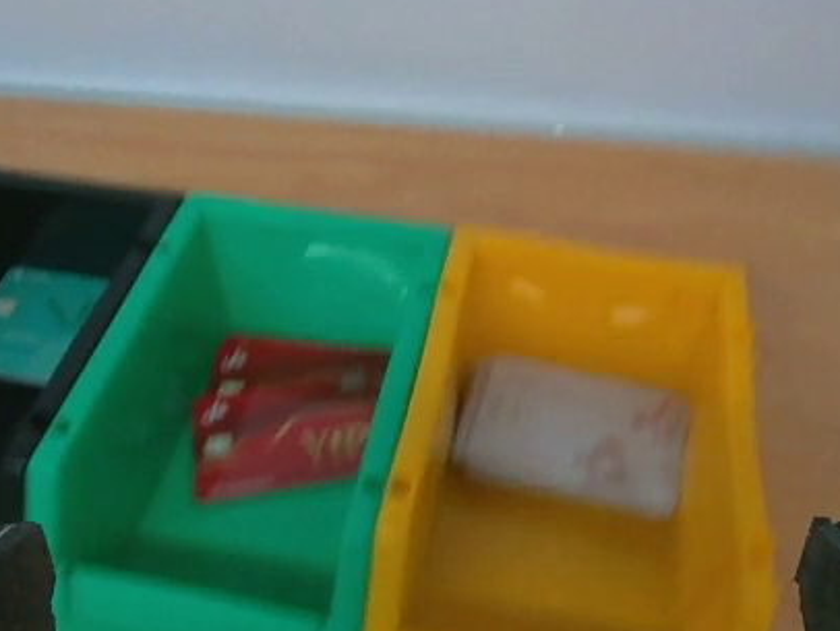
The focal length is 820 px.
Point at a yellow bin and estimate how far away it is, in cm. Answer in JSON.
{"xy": [545, 621], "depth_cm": 31.1}
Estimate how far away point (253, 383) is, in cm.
37.7
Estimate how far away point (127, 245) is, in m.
0.382
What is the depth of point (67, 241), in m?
0.388
